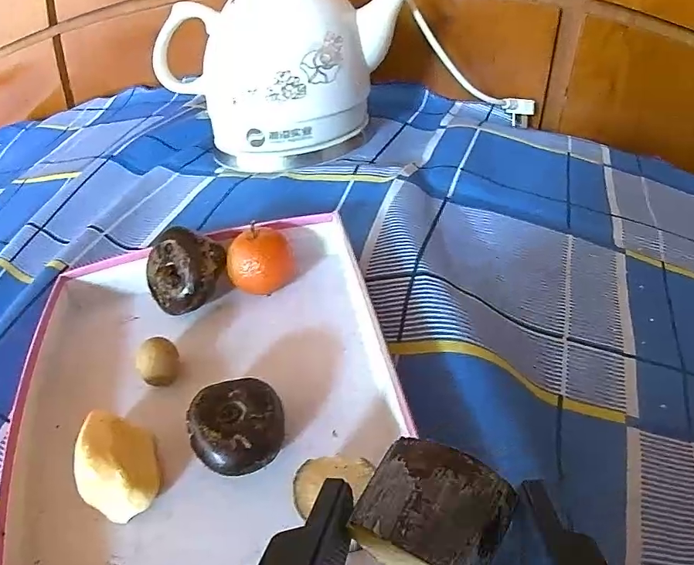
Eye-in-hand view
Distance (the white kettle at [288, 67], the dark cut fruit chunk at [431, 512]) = 13.8 inches
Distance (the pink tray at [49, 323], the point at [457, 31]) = 18.7 inches
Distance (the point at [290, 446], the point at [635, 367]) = 7.5 inches
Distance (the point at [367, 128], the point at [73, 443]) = 15.0 inches
